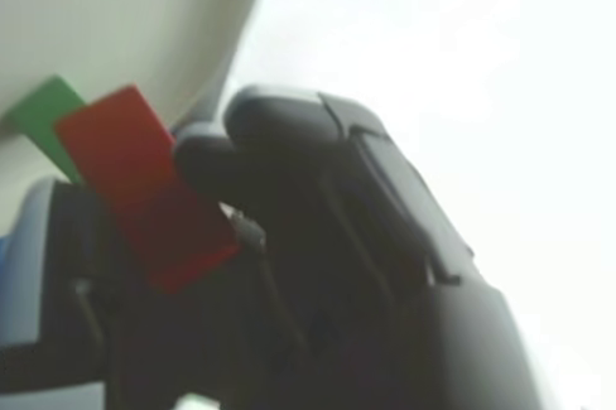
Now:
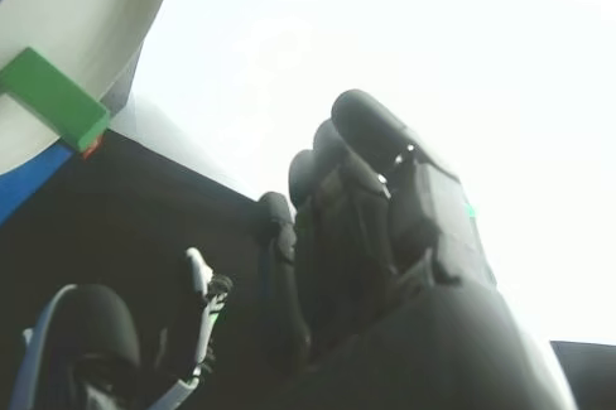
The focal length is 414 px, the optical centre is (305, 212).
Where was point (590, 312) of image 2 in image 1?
out of view
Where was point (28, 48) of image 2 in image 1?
[54, 77]
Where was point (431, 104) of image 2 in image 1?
[611, 174]
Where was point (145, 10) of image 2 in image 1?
[226, 25]
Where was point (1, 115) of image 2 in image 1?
[27, 155]
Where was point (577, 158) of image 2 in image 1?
out of view
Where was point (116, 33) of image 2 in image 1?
[188, 52]
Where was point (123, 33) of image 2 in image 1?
[196, 53]
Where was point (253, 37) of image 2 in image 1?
[362, 61]
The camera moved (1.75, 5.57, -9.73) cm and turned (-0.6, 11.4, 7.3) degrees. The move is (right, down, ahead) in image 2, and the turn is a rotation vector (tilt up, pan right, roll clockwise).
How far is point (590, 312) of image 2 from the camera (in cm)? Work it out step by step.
In image 1: out of view, so can't triangulate
Depth by eye ≈ 58.3 cm
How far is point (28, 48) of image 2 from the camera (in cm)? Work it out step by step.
In image 1: (54, 77)
Lens distortion: small
Without the rotation = (54, 77) rotated by (0.6, -11.4, -7.3) degrees = (-97, 94)
Disparity in x = -97 − 28 = -125 px
Pixels from centre = -97 − 305 = -402 px
Depth = (focal length × move right − pixels from centre × move ahead) ÷ disparity = (414 × 1.75 − (-402) × (-9.73)) ÷ (-125) = (724.5 − 3911.46) ÷ (-125) = -3186.96 ÷ (-125) = 25.5 cm
